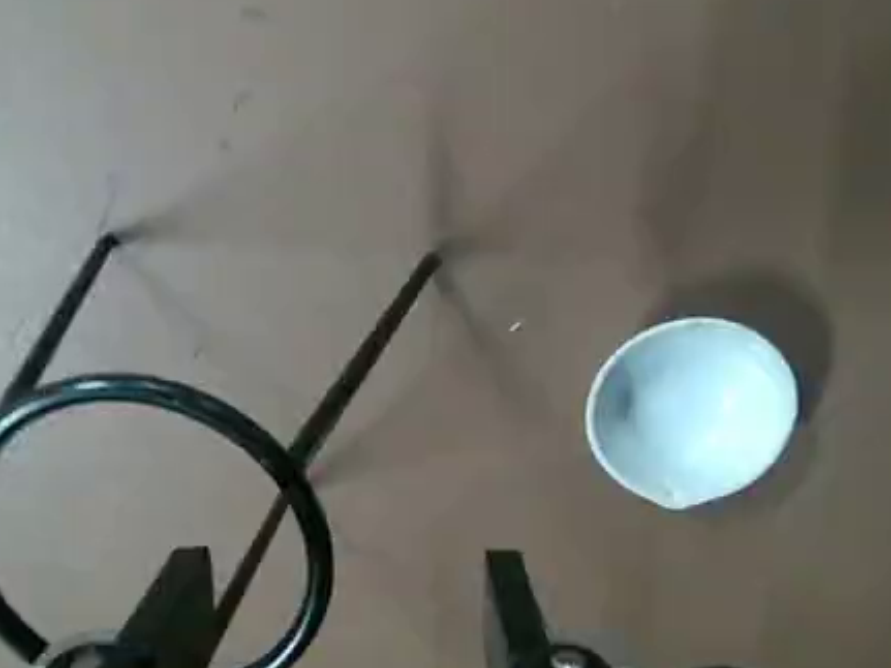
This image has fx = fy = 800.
Query: How wide does the white cup measure (meters)? Roughly is fine.
Result: 0.07
